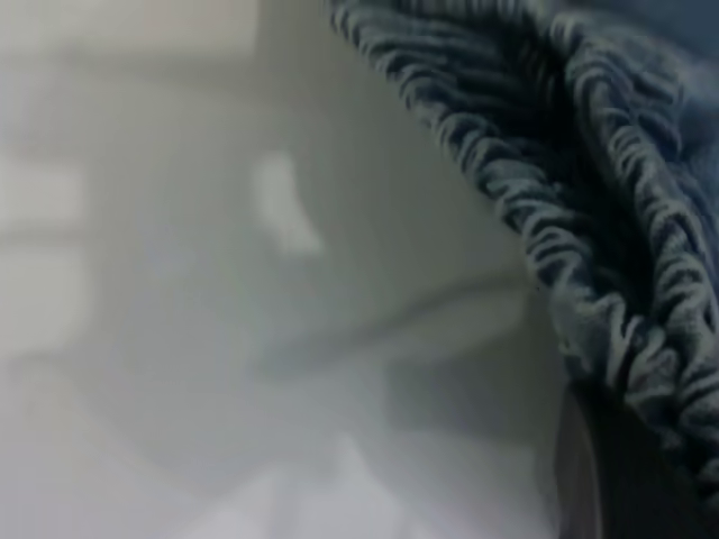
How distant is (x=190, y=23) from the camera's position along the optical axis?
0.626 feet

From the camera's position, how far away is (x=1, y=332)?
17.8cm

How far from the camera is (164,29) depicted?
189 millimetres

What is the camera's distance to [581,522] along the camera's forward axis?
0.371 feet

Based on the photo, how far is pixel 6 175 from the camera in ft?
0.59

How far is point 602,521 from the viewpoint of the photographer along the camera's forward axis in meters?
0.09

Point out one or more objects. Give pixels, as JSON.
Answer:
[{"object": "waistband", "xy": [584, 225]}]

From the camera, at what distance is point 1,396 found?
0.591 feet

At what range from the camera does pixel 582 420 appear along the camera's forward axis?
0.11 m

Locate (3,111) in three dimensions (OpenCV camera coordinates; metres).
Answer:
(-0.093, -0.043, 0.179)

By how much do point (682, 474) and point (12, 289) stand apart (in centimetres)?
16.1

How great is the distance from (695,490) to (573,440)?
26 millimetres

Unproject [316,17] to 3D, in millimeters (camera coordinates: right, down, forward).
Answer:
(-15, -75, 199)

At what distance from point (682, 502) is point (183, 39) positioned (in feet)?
0.54
